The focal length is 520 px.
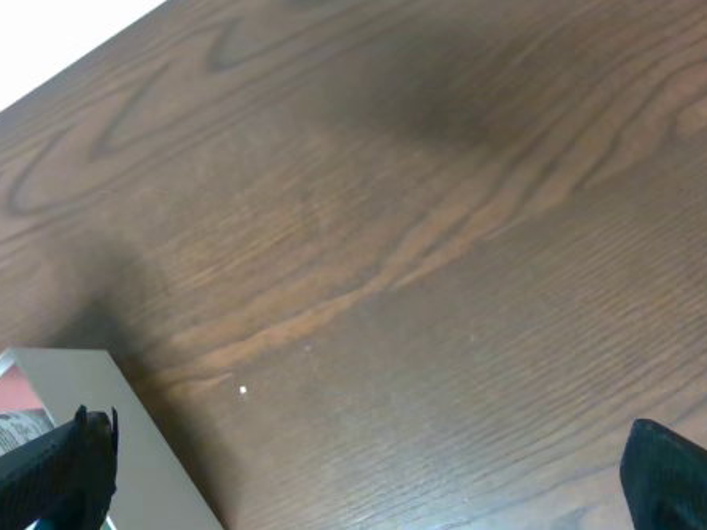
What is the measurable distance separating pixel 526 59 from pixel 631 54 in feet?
0.24

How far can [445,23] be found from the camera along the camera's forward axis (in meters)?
0.41

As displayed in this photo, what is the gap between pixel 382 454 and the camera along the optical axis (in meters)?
0.36

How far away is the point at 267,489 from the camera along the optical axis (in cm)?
37.7

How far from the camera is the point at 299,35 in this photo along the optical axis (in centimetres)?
44.3

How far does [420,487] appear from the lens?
1.141 feet

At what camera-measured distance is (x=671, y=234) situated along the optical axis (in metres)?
0.33

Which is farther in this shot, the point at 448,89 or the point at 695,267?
the point at 448,89

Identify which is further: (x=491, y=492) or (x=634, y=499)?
(x=491, y=492)

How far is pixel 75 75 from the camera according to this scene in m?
0.51

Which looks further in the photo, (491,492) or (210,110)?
(210,110)

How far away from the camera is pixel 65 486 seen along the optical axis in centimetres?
8.2

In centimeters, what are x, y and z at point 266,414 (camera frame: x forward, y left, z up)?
(38.8, 6.5, -11.3)

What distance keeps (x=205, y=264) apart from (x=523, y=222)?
251 millimetres

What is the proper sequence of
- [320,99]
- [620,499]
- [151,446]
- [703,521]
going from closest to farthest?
[703,521] → [620,499] → [151,446] → [320,99]

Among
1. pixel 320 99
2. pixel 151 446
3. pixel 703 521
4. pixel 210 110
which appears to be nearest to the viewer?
pixel 703 521

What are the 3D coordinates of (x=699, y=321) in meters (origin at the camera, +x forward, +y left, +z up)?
(0.318, -0.220, -0.036)

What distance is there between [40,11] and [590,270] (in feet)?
1.66

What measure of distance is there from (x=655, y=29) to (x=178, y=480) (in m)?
0.48

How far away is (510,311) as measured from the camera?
0.35 meters

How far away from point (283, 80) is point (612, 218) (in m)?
0.28

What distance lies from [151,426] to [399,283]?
225 mm

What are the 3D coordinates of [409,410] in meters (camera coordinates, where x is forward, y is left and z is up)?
(0.359, -0.039, -0.102)
